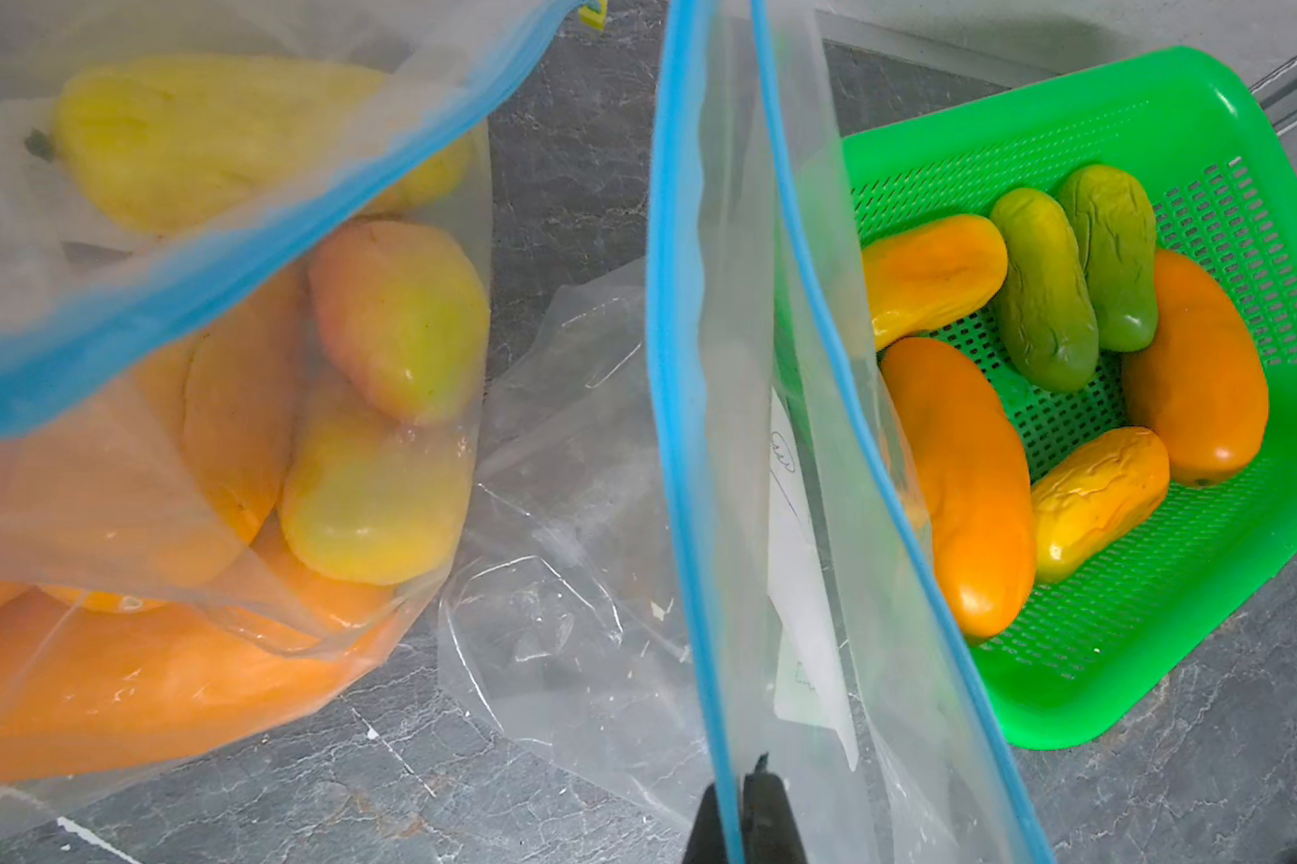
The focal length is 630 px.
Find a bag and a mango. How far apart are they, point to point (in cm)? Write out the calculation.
Bag: pixel (167, 621), depth: about 17.9 cm
Mango: pixel (373, 508), depth: about 18.3 cm
Gap in the image plane: about 6.4 cm
Depth gap = 18.3 - 17.9 = 0.4 cm
Total distance = sqrt(gap in the image plane^2 + depth gap^2) = sqrt(6.4^2 + 0.4^2) = 6.4 cm
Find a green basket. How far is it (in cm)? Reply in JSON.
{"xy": [1159, 114], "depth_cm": 38.9}
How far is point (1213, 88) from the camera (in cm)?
38.5
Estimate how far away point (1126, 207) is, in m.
0.395
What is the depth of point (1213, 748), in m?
0.417
